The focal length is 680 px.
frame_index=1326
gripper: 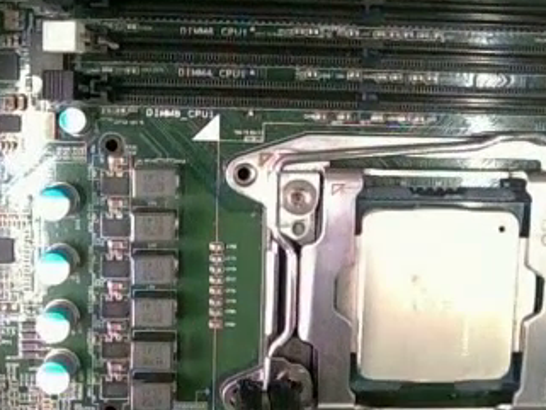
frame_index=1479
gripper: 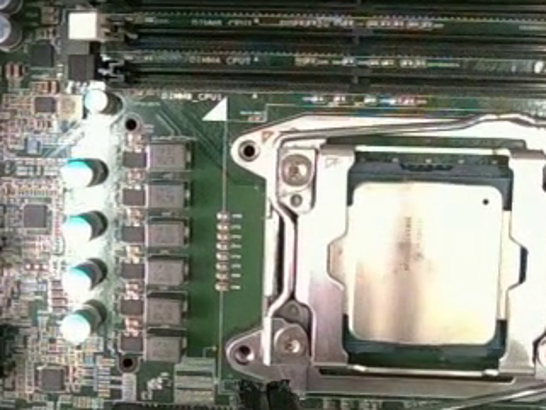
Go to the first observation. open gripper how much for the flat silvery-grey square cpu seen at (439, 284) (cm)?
Approximately 3.9 cm

